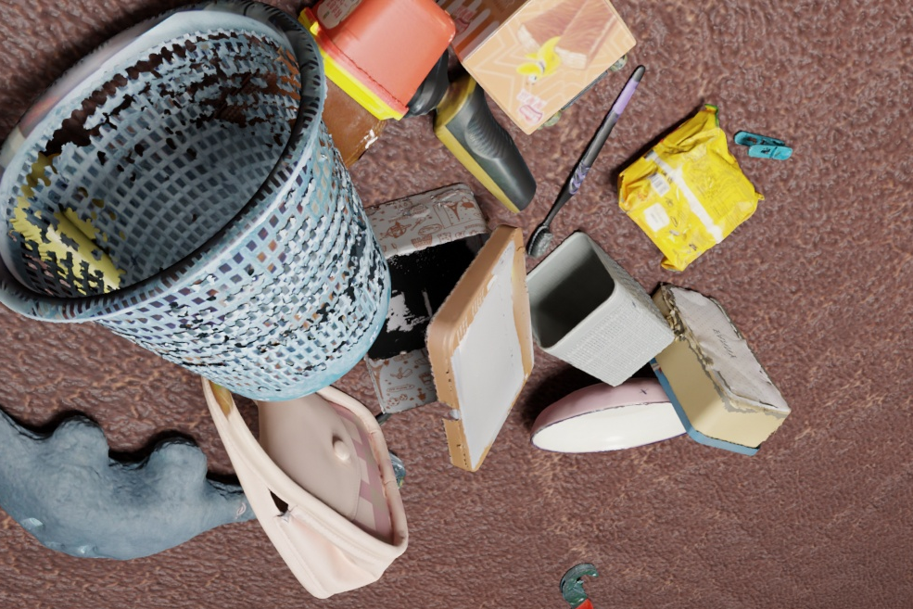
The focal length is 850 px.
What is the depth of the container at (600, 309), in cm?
78.5
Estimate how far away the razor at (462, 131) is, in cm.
65.7
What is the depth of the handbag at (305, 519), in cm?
73.3
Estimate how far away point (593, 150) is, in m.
0.710
